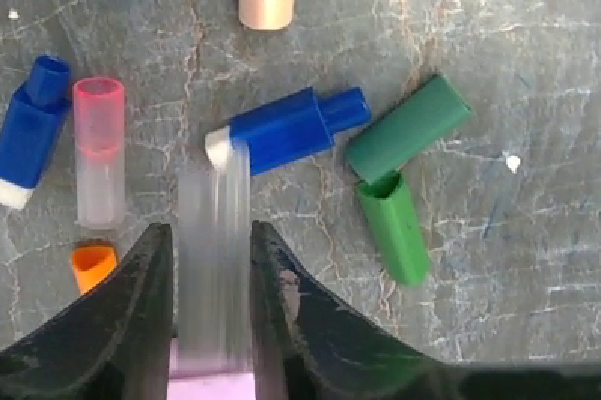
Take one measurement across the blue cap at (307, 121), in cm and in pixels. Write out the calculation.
Physical span: about 3.0 cm
Edge pixels: (247, 146), (364, 99)
Span in the image = sqrt((364 - 247)^2 + (146 - 99)^2) = 126 px
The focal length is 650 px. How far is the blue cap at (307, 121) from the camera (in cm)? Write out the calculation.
Distance = focal length * physical span / span in the image = 650 * 3.0 / 126 = 15.5 cm
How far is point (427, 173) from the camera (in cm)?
17.1
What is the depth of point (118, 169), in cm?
16.8
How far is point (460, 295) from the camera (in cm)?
18.8
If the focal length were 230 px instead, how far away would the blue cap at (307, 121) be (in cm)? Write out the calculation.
Distance = focal length * physical span / span in the image = 230 * 3.0 / 126 = 5.5 cm
